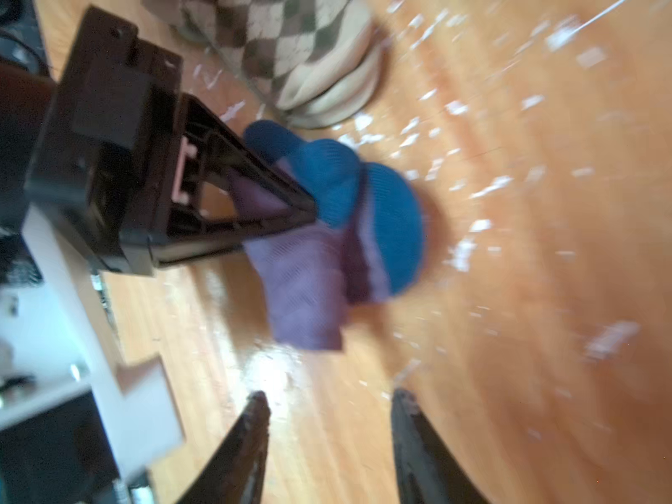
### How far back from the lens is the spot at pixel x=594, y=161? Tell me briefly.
Roughly 6.8 inches.

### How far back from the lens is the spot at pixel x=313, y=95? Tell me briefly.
Roughly 6.7 inches.

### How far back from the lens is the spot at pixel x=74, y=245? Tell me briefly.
Roughly 4.0 inches.

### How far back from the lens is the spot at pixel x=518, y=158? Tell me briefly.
Roughly 6.9 inches.

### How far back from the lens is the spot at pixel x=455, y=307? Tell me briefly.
Roughly 6.8 inches.

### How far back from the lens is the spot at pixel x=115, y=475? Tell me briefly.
Roughly 3.5 inches.

